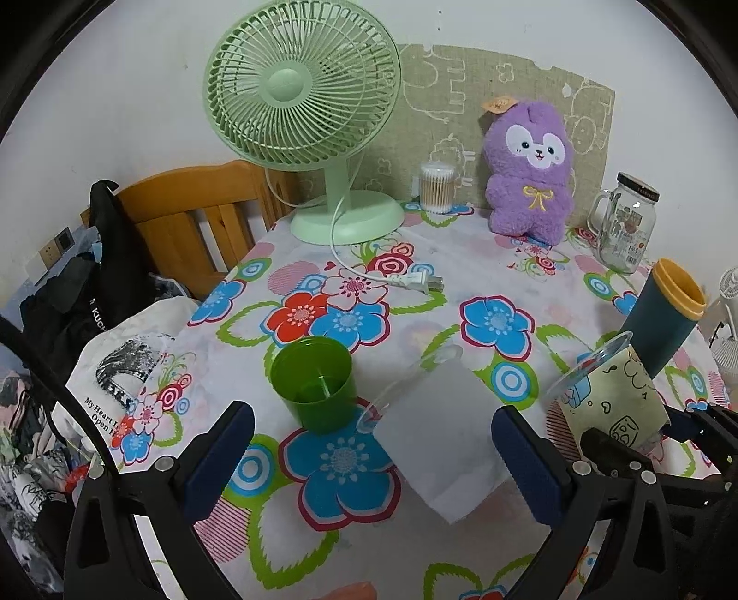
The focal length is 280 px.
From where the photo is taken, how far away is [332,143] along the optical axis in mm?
252

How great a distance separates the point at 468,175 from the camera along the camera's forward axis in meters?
0.407

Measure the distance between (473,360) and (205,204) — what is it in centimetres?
60.0

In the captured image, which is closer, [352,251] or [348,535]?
[348,535]

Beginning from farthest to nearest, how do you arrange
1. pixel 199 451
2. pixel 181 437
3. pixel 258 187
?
1. pixel 258 187
2. pixel 181 437
3. pixel 199 451

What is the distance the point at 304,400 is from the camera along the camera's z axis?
19.8 cm

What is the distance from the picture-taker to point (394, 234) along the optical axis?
372 mm

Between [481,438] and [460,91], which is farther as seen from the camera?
[460,91]

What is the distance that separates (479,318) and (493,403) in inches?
5.39

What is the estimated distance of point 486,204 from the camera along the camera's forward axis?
16.94 inches

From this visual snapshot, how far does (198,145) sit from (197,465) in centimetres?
63.7

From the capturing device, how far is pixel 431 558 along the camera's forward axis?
4.64 inches

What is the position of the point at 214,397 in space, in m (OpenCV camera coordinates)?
(-0.132, 0.063, 0.205)

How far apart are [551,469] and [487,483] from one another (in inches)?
1.87

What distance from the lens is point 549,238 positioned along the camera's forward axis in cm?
33.8

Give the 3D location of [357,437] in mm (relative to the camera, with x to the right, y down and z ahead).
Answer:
(-9, 77, 179)

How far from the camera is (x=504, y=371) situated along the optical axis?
0.207 meters

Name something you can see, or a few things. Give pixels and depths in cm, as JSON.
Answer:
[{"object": "pale green desk fan", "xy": [300, 88], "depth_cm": 19.0}, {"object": "wooden chair", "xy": [185, 217], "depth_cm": 54.2}, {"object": "beige patterned mat", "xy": [461, 93], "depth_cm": 31.1}, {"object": "flowered tablecloth", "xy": [461, 259], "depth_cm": 32.1}, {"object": "loose plug", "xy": [418, 280], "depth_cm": 27.2}, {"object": "purple plush toy", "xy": [531, 171], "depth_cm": 29.3}]
